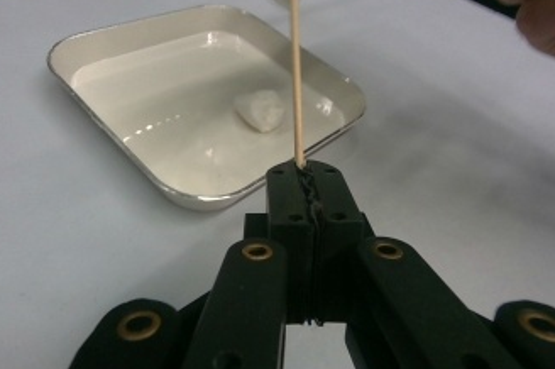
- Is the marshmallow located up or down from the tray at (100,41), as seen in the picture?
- down
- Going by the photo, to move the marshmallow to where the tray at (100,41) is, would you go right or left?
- left
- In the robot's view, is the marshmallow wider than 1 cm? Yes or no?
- yes
